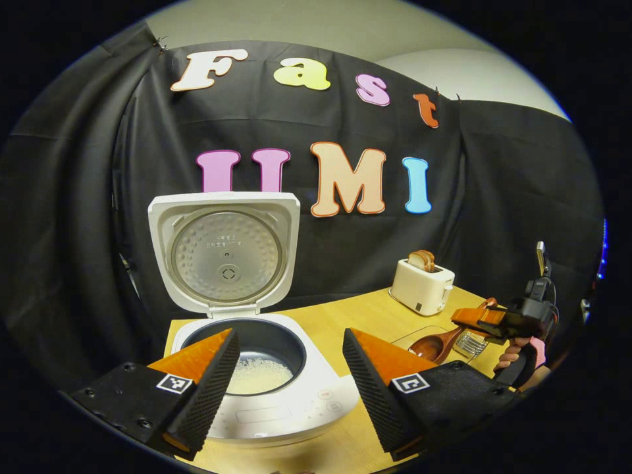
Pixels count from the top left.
Tell me the distance between the point at <376, 289> and the point at <268, 255>.
a. 4.975 metres
b. 0.660 metres
c. 2.538 metres
d. 1.295 metres
=> b
the depth at the point at <249, 173>?
a. 0.604 metres
b. 0.303 metres
=> a
At what distance from the camera does the point at <268, 255> appear?
a. 0.329 metres
b. 0.677 metres
=> a
I'd like the distance from the camera to the point at <427, 183>.
a. 0.191 metres
b. 1.670 metres
c. 0.394 metres
d. 0.811 metres
=> d
whether the point at <232, 259> is farther from the viewer than the point at <376, 289>
a. No
b. Yes
=> a
Estimate the distance that separates the point at <436, 242> and the point at <427, 183>.
a. 0.491 metres
b. 0.304 metres
=> b
Camera-to-point at <436, 242> range?
a. 0.494 metres
b. 0.863 metres
=> b
